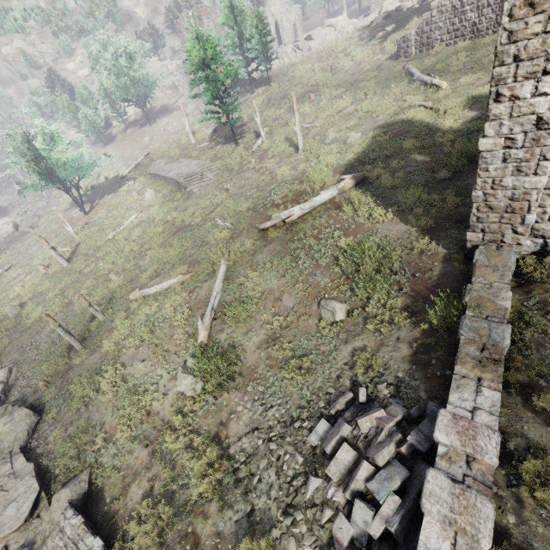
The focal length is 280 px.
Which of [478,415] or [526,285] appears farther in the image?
[526,285]

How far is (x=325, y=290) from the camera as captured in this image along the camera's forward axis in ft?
32.6

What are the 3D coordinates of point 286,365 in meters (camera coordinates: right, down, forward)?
(0.35, 2.72, 8.24)

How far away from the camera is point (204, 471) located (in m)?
6.96

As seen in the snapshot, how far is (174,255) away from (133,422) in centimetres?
944

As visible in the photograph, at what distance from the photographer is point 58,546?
6816 millimetres

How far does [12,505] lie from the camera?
825 cm

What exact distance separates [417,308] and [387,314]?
0.85 metres

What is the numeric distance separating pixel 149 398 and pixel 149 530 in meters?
3.75

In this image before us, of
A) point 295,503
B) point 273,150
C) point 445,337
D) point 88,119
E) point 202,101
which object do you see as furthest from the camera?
point 88,119

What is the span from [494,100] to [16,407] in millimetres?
18774

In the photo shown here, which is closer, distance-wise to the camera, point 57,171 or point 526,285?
point 526,285

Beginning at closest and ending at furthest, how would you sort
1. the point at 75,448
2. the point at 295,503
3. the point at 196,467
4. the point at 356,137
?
the point at 295,503, the point at 196,467, the point at 75,448, the point at 356,137

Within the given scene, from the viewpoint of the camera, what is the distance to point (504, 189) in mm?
6730

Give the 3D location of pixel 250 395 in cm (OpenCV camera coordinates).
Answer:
(-74, 363, 827)

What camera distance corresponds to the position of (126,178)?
37.3 m

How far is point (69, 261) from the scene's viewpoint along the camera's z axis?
23.7 m

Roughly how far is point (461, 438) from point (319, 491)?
290 centimetres

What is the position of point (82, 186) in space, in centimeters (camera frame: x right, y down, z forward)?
(-3051, -1399, 4369)

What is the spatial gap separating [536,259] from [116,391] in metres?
14.1

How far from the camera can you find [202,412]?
27.9 feet

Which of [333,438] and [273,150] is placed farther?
[273,150]

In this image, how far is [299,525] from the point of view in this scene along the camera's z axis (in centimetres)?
527
